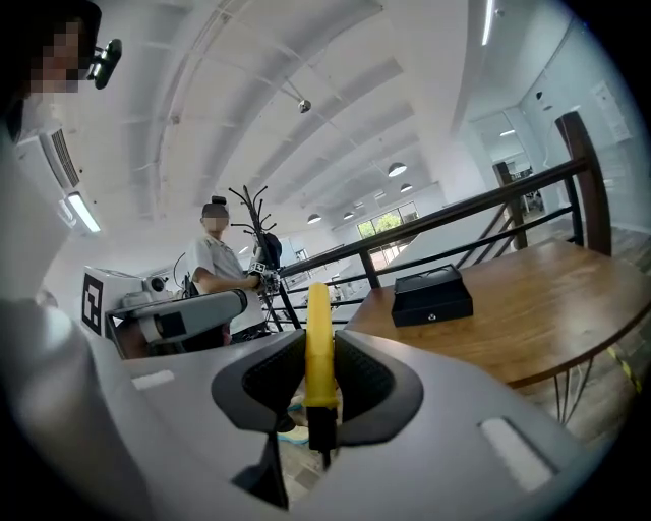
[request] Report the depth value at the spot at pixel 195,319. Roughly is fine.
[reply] Looks like 0.10 meters.
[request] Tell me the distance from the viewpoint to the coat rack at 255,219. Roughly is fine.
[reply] I'd estimate 1.05 meters.
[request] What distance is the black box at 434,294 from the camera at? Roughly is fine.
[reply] The depth is 0.48 meters.
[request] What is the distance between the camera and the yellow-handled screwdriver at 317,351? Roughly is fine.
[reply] Close to 0.10 meters.
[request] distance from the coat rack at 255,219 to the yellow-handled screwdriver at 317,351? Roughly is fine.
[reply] Close to 1.13 meters.
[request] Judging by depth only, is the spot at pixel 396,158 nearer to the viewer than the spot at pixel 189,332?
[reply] No.
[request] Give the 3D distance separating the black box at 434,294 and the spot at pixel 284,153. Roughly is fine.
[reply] I'd say 4.12 meters.
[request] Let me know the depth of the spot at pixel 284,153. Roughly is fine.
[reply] Approximately 3.29 meters.
